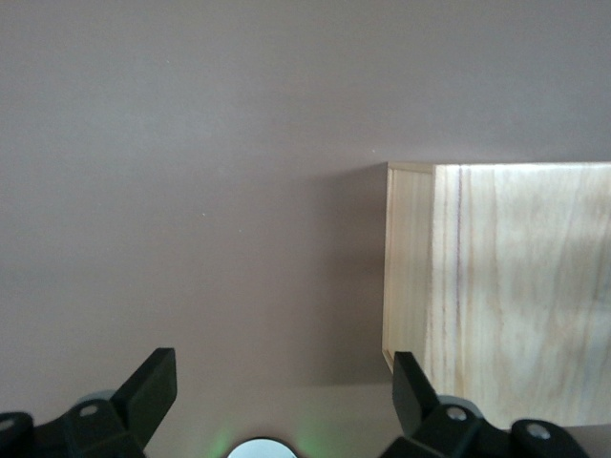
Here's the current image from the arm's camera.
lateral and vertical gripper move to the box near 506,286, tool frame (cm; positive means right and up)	24.8, -2.7
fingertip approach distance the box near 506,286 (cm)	27.7
